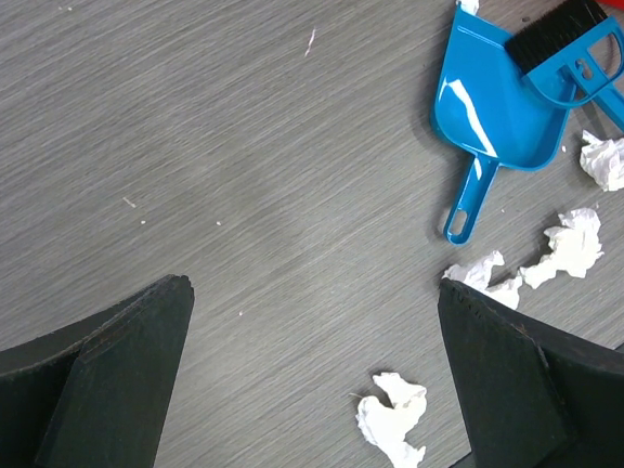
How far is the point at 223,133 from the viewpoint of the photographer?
1.075 ft

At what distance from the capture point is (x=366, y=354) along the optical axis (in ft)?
1.161

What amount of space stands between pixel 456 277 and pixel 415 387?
9.8cm

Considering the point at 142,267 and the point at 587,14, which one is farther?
the point at 587,14

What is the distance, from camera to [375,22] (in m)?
0.339

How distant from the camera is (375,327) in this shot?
1.160ft

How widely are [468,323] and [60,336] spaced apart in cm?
10.1

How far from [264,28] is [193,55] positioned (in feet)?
0.192

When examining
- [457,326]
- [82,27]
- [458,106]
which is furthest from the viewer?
[458,106]

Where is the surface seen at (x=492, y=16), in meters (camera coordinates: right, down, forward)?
(0.153, -0.184, 0.353)

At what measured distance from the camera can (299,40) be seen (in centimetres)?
33.2

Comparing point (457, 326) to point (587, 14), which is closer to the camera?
point (457, 326)

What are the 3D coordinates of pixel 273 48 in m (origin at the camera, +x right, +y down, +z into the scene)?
(-0.030, -0.144, 0.329)

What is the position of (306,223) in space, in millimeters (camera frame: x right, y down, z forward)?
(-5, -8, 340)

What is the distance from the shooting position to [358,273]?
349 mm

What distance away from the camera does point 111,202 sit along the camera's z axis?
319 mm

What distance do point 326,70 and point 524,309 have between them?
0.268 m

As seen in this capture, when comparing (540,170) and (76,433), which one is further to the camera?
(540,170)

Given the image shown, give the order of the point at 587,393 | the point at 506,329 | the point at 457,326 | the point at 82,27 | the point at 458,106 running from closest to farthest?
1. the point at 587,393
2. the point at 506,329
3. the point at 457,326
4. the point at 82,27
5. the point at 458,106

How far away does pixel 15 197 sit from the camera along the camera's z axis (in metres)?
0.309

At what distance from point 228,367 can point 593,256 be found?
320 millimetres

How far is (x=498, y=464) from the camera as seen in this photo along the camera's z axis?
3.88 inches

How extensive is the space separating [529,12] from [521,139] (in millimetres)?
110
